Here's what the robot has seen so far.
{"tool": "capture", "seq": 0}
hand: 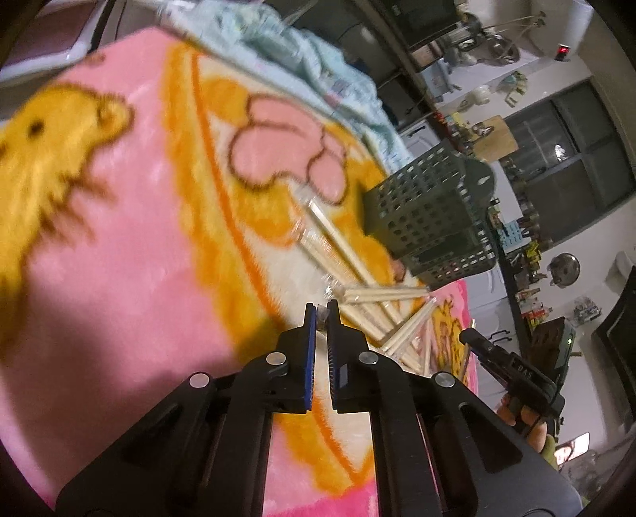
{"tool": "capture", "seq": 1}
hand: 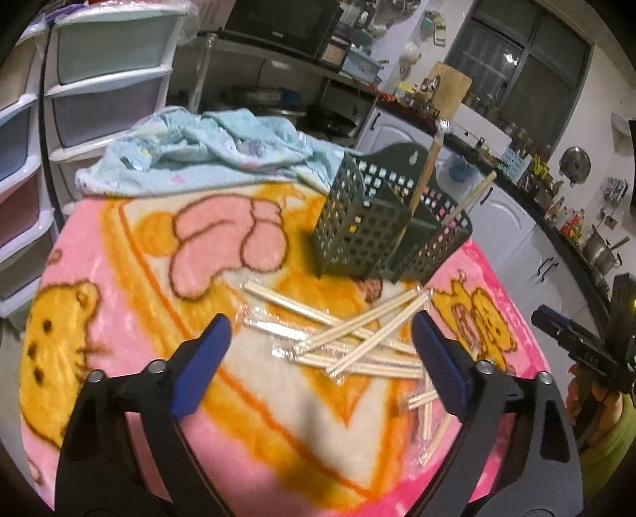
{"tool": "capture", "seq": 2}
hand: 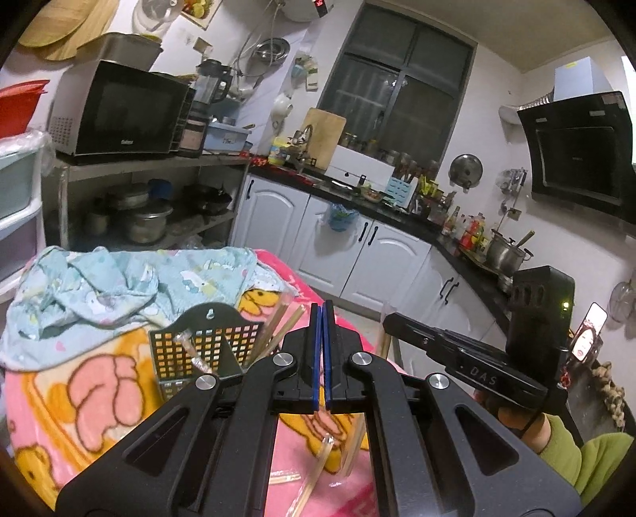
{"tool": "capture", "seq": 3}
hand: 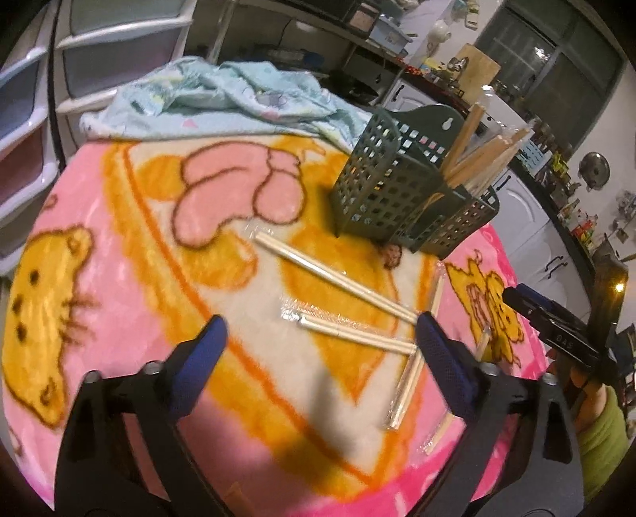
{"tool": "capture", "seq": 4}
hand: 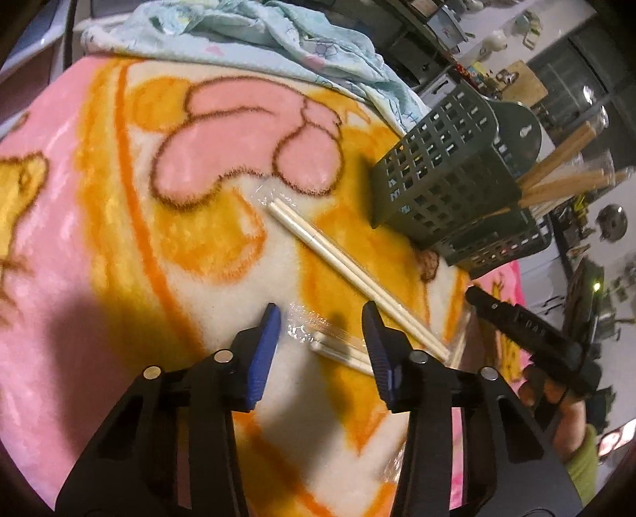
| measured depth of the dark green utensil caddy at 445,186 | 14.3cm |
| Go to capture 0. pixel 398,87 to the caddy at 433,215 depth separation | 104.6cm |
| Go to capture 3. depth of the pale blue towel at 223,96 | 27.9cm |
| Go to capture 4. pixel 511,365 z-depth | 25.9cm |
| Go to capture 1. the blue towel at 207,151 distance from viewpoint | 33.0cm |
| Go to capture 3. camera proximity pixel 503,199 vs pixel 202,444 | pixel 202,444 |
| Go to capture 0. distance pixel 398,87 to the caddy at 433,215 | 153.6cm |
